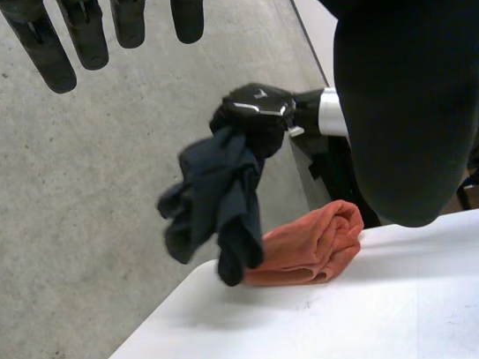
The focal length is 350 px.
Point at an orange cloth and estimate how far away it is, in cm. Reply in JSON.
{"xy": [307, 248], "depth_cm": 58.0}
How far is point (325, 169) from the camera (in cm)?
192.8
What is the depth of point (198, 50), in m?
1.304
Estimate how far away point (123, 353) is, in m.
0.673
